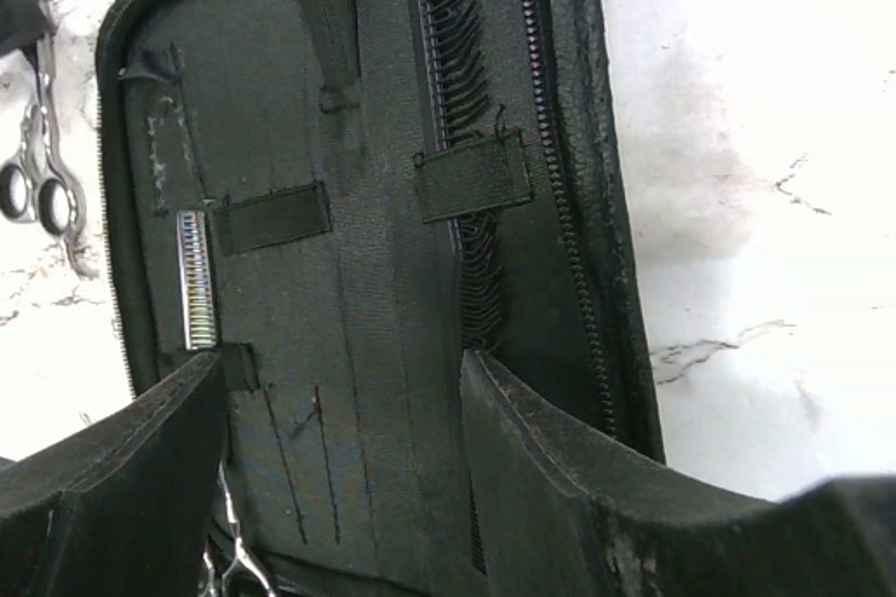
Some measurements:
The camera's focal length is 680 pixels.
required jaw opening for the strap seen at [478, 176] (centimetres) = 2
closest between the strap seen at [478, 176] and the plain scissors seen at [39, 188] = strap
